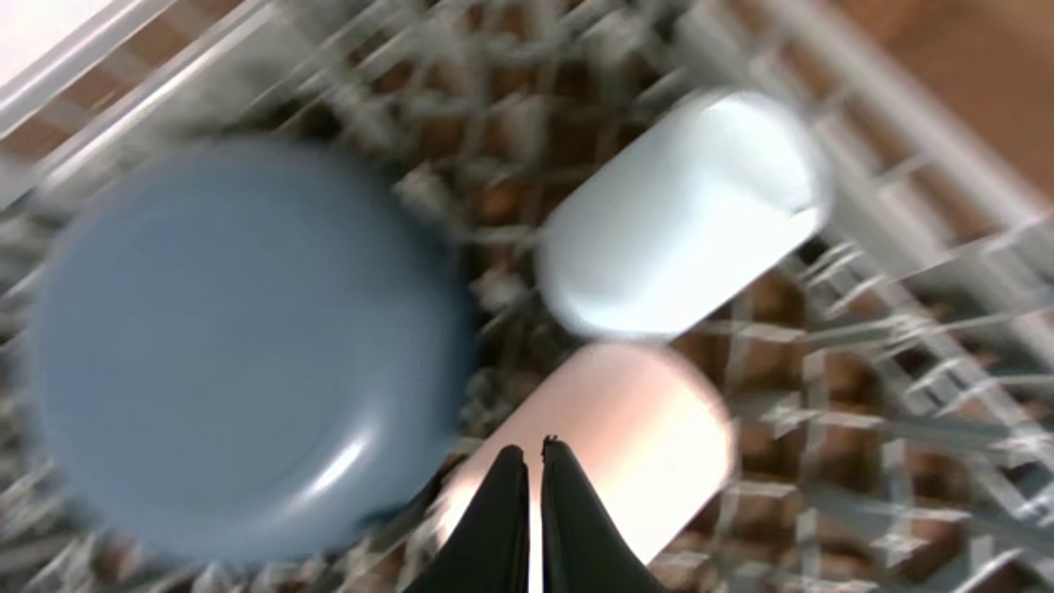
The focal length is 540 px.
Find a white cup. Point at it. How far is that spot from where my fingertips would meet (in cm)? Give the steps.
Where the fingertips would meet: at (520, 490), depth ≈ 9.5 cm
White cup: at (708, 200), depth ≈ 17.3 cm
Forward = object depth - fingertip depth = 17.3 - 9.5 = 7.8 cm
Right of the fingertips ≈ 6.1 cm
Down from the fingertips ≈ -6.5 cm
Distance = √(forward² + right² + down²) = √(7.8² + 6.1² + (-6.5)²) = 11.8 cm
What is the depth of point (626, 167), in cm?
19.3
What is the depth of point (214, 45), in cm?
28.4
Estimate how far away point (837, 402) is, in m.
0.27
